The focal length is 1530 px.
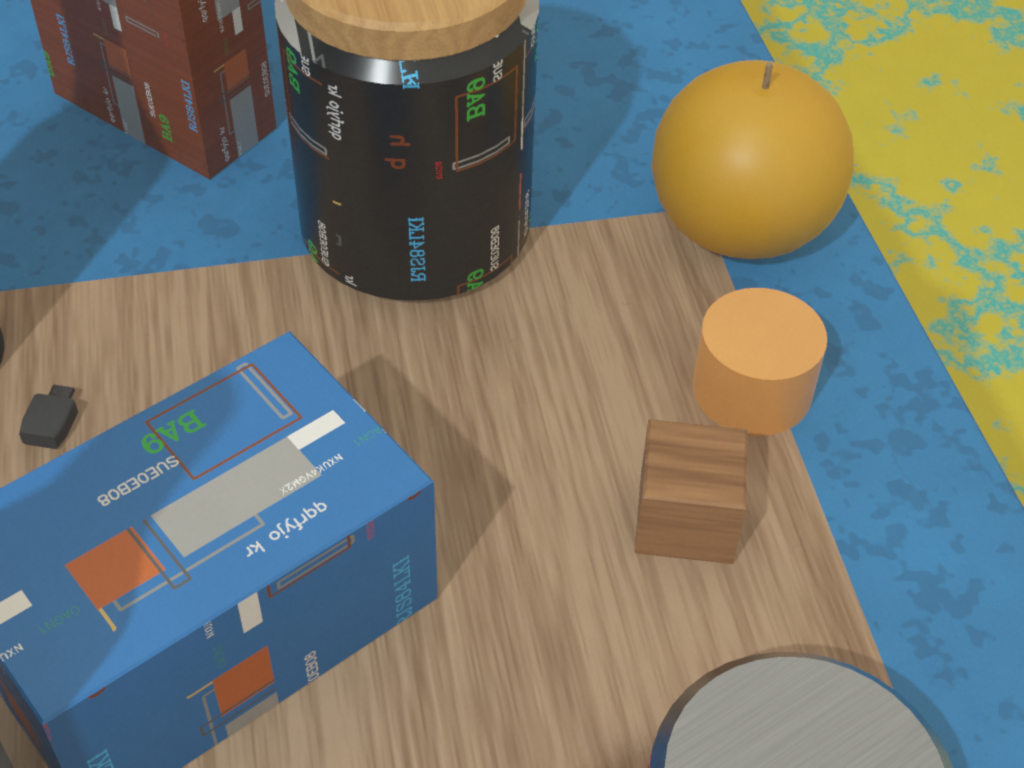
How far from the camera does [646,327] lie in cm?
56.8

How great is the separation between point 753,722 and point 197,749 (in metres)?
0.162

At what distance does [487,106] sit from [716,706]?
0.690 ft

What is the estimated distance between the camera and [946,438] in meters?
0.537

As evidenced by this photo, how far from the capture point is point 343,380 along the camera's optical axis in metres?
0.548

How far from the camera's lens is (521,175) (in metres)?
0.552

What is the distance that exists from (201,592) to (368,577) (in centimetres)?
5.6

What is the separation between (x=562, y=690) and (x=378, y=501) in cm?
8.8

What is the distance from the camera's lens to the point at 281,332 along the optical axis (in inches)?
22.14

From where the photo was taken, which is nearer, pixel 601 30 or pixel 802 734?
pixel 802 734

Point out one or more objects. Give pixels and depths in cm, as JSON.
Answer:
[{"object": "cube", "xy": [692, 491], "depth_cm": 47.9}, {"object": "cylinder", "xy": [758, 360], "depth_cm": 51.8}]

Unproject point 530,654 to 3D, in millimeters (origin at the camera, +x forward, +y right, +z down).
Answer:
(477, 6, 84)

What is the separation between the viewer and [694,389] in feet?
1.791

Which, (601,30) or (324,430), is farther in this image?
(601,30)

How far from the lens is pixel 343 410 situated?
45.7 cm

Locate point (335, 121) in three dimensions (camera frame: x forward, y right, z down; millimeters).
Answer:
(509, -59, -88)

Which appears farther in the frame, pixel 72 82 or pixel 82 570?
pixel 72 82

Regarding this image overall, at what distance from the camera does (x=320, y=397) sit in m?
0.460
